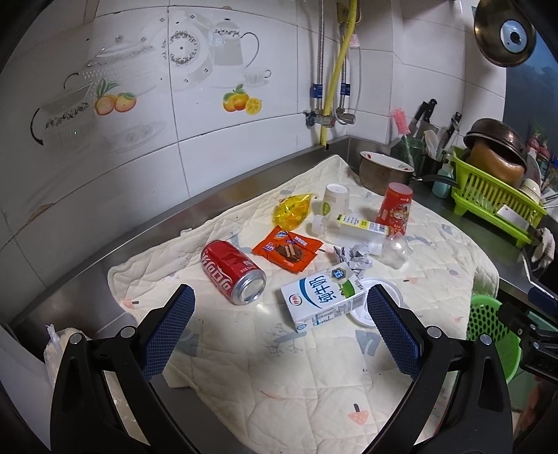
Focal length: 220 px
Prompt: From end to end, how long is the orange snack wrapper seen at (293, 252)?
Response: It's about 10.0 centimetres long.

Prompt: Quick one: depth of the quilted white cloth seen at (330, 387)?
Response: I'd estimate 21.4 centimetres.

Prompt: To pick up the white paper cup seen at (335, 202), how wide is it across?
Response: Maybe 5.8 centimetres.

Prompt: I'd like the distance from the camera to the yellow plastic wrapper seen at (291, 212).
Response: Close to 46.2 centimetres.

